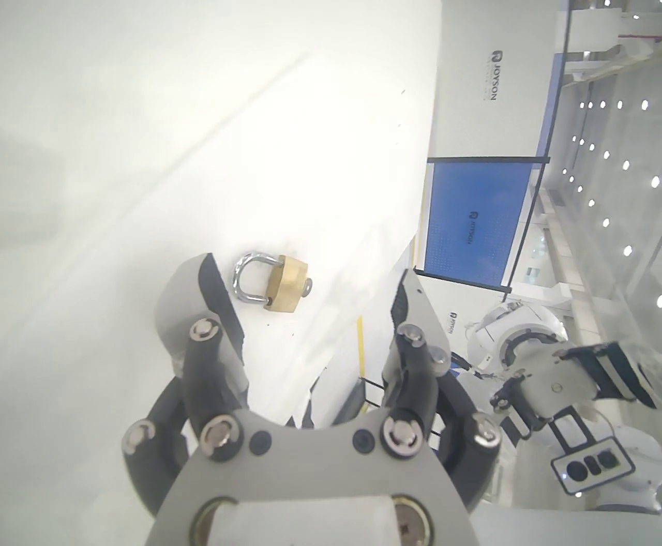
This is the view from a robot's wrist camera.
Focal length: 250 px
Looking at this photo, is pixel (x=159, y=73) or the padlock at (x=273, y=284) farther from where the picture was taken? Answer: padlock at (x=273, y=284)
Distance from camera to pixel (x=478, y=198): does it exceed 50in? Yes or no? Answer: yes
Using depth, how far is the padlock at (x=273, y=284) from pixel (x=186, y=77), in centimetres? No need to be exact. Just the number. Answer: 13
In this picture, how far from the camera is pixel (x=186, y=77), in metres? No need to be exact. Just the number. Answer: 0.11
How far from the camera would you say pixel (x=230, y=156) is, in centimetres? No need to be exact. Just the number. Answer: 14
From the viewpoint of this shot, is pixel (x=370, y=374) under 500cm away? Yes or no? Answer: yes
